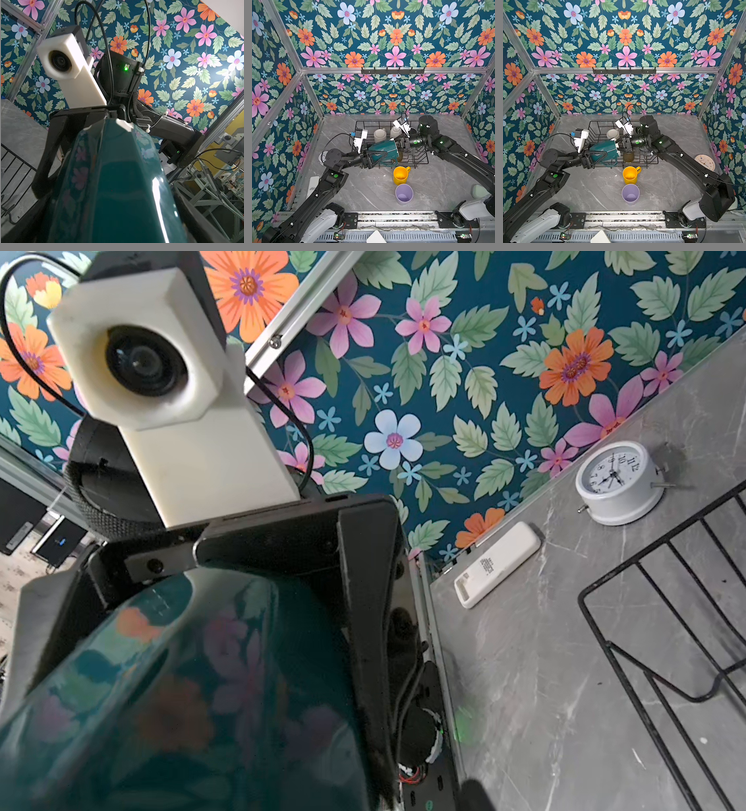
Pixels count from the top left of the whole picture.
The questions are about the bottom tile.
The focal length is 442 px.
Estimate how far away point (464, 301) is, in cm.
57.0
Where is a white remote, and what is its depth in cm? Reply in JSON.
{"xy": [497, 565], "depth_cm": 60.4}
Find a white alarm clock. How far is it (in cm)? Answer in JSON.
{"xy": [616, 482], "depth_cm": 49.9}
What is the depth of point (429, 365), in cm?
61.0
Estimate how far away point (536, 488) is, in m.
0.730
